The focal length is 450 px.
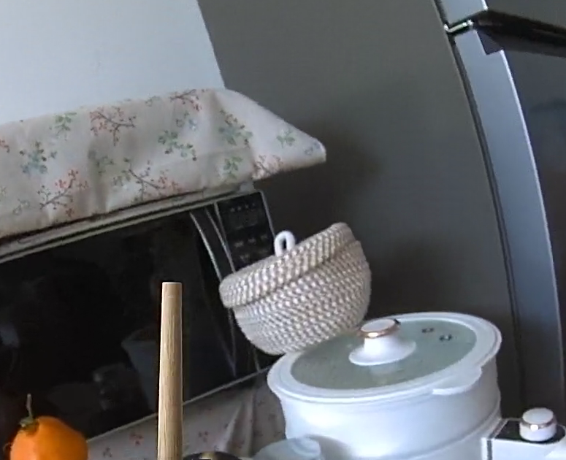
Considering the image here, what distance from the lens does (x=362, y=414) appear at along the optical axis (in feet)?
1.39

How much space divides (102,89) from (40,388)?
628mm

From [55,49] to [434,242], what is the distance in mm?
762

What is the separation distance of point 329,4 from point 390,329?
540mm

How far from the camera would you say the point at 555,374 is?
62.6cm

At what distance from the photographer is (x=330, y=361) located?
0.53m

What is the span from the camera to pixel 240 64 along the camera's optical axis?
1.04 m

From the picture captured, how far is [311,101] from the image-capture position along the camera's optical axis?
2.977ft

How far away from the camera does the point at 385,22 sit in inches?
28.76

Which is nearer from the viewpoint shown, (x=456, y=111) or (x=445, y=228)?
(x=456, y=111)

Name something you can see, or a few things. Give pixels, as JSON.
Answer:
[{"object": "wooden chopstick", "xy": [169, 395]}]

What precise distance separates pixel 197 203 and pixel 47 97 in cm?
44.9

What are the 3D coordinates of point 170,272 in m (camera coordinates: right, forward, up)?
(-0.143, 0.674, -0.054)

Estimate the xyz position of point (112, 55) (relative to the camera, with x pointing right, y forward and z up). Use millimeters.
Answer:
(-319, 999, 357)

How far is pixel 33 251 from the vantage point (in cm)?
57.1

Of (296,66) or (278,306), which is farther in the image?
(296,66)

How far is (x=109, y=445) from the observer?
24.64 inches

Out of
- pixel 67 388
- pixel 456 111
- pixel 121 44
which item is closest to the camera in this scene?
pixel 67 388
